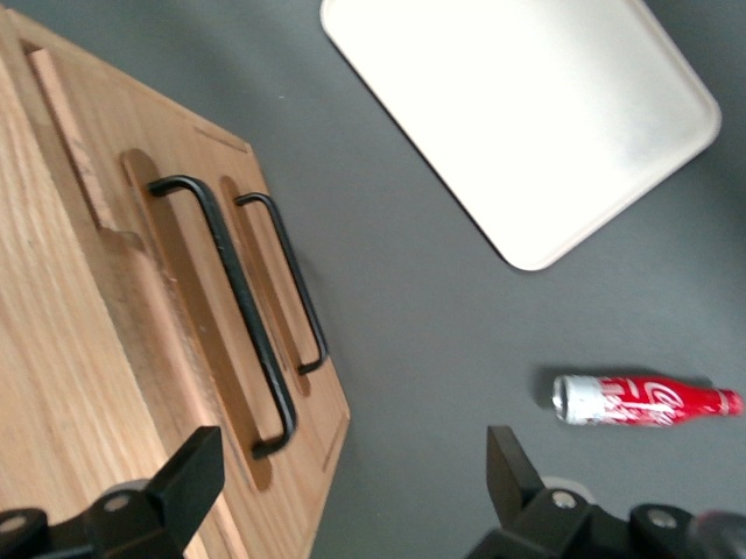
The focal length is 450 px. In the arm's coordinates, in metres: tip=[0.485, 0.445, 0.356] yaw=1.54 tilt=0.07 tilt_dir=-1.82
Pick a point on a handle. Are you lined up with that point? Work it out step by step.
Handle: at (161, 186)
Going straight down, the gripper lands at: (391, 289)
Error right in the picture ~ -0.112 m
Error up in the picture ~ 0.096 m
Picture right, in the arm's axes = (cos(yaw), sin(yaw)) = (cos(1.54), sin(1.54)) = (0.031, 1.000)
Picture up, in the arm's axes = (-sin(yaw), cos(yaw)) = (-1.000, 0.031)
Move = error right * picture right + error up * picture up = -0.112 * (0.031, 1.000) + 0.096 * (-1.000, 0.031) = (-0.099, -0.109) m
Target = tip + move = (0.485, 0.445) + (-0.099, -0.109) = (0.386, 0.336) m
Distance to move = sqrt((-0.099)**2 + (-0.109)**2) = 0.147 m
Lined up (within 0.02 m)? 0.147 >= 0.02, so no
